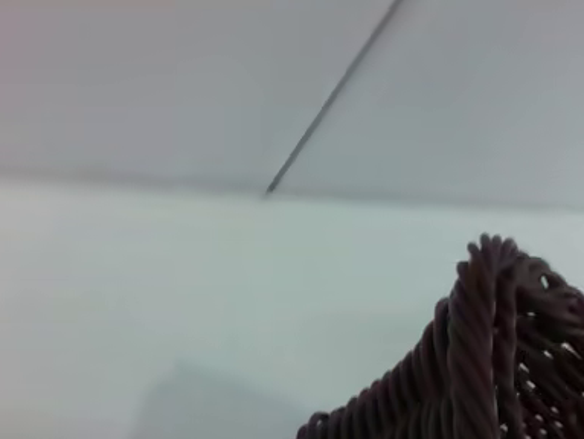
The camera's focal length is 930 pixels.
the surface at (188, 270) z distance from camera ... 469 millimetres.
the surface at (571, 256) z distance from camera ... 659 millimetres.
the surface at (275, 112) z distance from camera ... 488 millimetres.
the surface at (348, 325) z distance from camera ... 498 millimetres.
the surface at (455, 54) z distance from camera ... 505 millimetres.
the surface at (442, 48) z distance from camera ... 498 millimetres.
